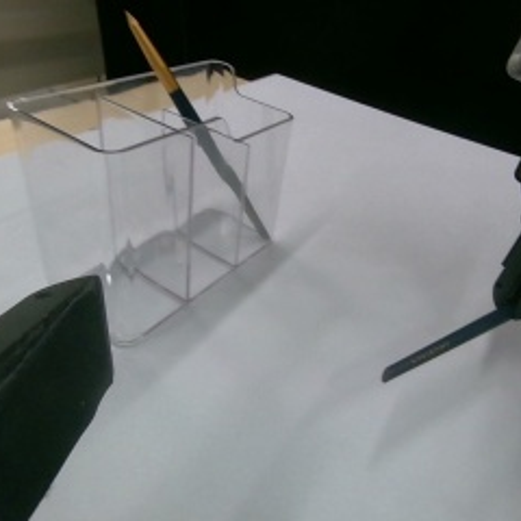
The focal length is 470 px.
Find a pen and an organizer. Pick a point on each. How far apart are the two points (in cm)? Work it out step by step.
Pen: at (163, 74), depth ≈ 23.7 cm
Organizer: at (155, 185), depth ≈ 18.8 cm
Gap in the image plane ≈ 6.4 cm
Depth gap = 23.7 − 18.8 = 4.9 cm
Total distance = √(gap in the image plane² + depth gap²) = √(6.4² + 4.9²) = 8.1 cm
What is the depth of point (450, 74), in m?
1.081
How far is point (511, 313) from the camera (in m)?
0.235
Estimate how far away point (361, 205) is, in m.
0.370
